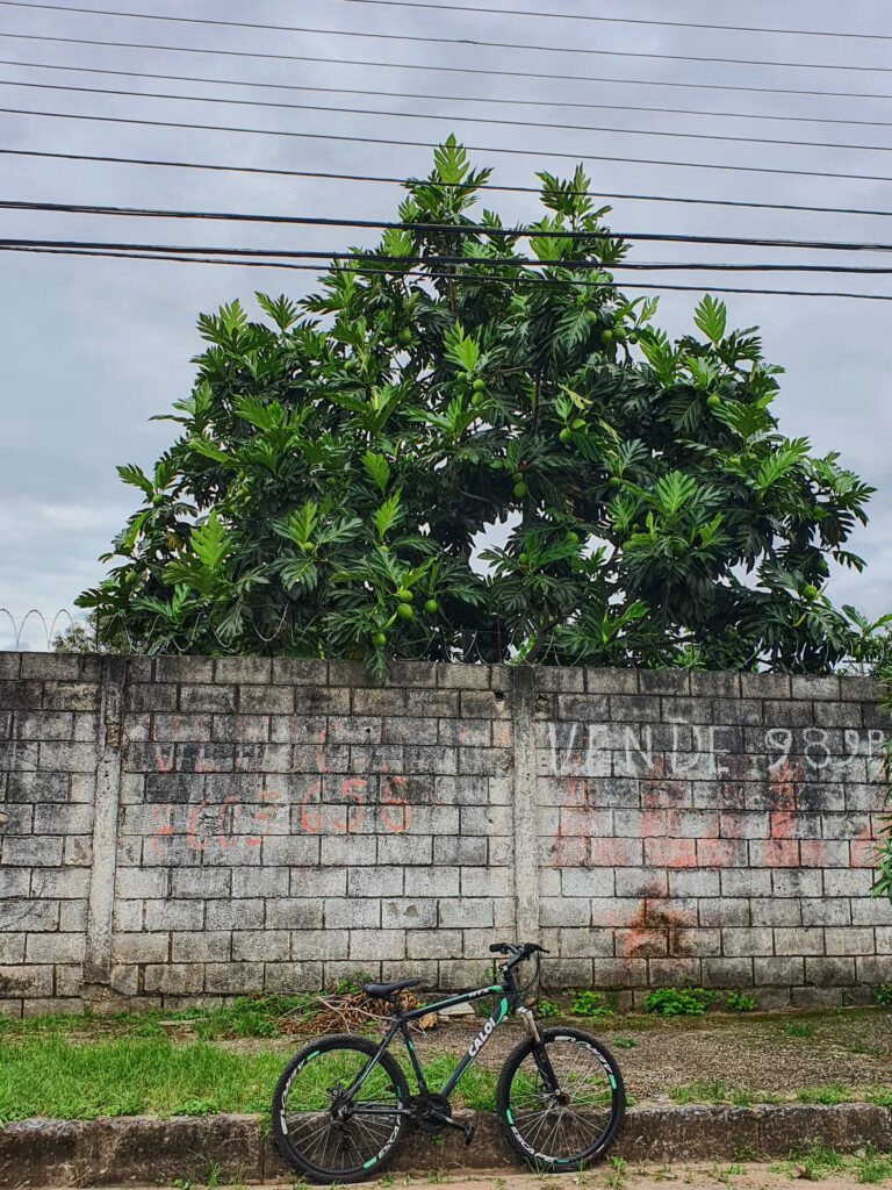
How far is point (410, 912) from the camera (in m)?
7.55
